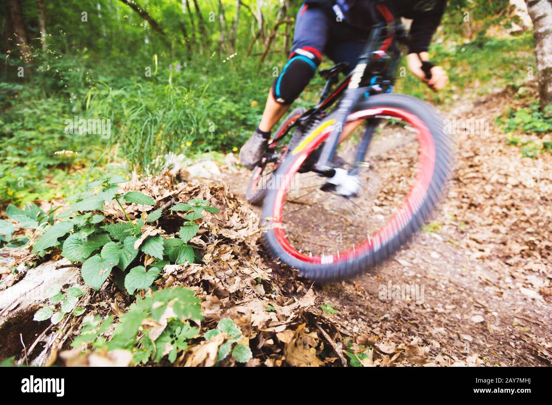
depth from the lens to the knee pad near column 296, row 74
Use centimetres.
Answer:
Roughly 126.3 centimetres.
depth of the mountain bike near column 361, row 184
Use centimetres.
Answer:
Roughly 107.7 centimetres.
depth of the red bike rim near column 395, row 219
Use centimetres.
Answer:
Roughly 85.2 centimetres.
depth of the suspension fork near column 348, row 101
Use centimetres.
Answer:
Roughly 103.2 centimetres.
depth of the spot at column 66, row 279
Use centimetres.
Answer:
Roughly 85.9 centimetres.
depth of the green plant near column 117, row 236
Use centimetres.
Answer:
Roughly 85.0 centimetres.
